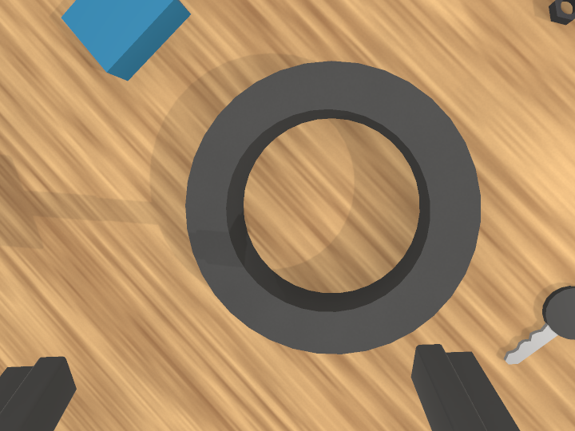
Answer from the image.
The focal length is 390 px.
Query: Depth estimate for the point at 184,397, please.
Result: about 19.1 cm
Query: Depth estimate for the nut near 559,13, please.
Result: about 14.2 cm
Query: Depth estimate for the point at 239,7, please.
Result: about 16.7 cm
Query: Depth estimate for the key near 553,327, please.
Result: about 15.6 cm
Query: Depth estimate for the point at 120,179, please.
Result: about 18.5 cm
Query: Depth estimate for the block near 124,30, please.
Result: about 16.0 cm
